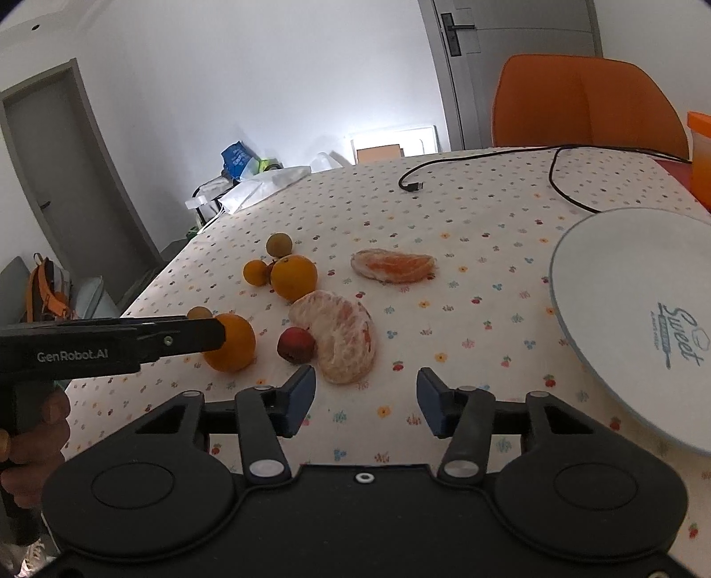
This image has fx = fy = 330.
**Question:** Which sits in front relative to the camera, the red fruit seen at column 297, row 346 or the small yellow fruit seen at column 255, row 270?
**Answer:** the red fruit

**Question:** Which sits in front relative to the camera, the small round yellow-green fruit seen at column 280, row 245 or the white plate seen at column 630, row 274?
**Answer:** the white plate

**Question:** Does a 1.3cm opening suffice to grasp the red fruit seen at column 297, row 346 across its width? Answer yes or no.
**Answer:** no

